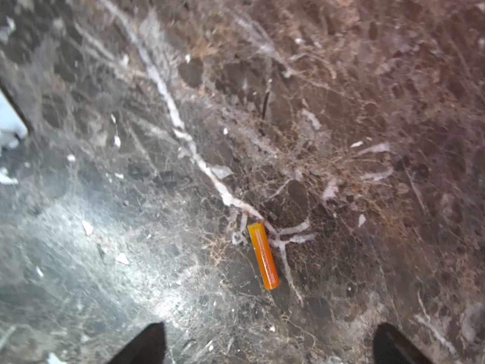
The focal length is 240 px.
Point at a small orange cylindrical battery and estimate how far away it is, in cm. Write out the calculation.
Pixel: (257, 231)
Opposite edges: (254, 223), (274, 288)
Span in the image = sqrt((274 - 254)^2 + (288 - 223)^2) = 68 px
Physical span ≈ 4.5 cm
Distance = focal length * physical span / span in the image = 240 * 4.5 / 68 = 15.9 cm
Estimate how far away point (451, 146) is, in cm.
17.0
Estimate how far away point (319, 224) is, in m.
0.166
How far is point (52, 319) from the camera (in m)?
0.154
